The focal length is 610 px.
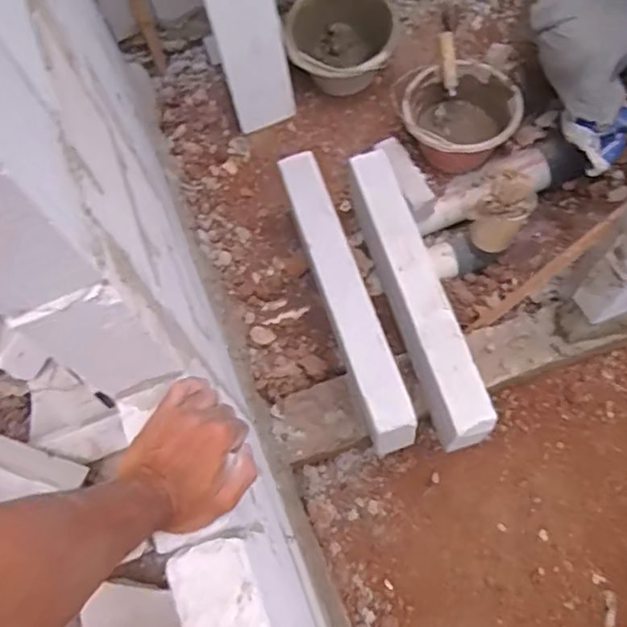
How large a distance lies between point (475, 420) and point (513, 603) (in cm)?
46.4

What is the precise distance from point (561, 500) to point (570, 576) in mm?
146

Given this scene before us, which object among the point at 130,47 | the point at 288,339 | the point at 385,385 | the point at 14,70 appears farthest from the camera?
the point at 130,47

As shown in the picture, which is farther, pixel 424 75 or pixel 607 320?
pixel 424 75

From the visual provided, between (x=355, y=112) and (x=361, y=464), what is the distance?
2.661ft

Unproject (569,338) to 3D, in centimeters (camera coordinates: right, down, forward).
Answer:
(49.7, 4.8, 118.9)

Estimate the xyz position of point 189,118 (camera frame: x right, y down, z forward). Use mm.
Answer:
(-291, -459, 1439)

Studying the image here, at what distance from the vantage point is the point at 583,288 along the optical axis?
3.842 feet

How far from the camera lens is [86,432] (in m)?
1.15

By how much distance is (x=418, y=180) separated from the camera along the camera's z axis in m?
1.31

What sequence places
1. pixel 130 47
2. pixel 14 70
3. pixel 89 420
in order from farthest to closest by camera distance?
pixel 130 47 > pixel 89 420 > pixel 14 70

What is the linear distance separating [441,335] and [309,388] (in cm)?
31.5

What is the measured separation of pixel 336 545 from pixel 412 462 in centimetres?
23.4

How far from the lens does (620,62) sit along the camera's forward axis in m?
1.06

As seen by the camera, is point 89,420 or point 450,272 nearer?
point 89,420

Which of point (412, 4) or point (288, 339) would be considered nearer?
point (288, 339)

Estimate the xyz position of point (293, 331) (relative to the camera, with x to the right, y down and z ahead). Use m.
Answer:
(-0.042, 0.039, 1.306)

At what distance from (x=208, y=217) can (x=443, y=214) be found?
0.53m

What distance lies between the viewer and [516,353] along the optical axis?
1.22m

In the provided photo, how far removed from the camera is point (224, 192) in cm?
138.7

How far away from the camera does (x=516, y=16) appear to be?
1.49 metres

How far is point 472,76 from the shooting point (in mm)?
1312

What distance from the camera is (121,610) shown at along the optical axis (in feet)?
3.56
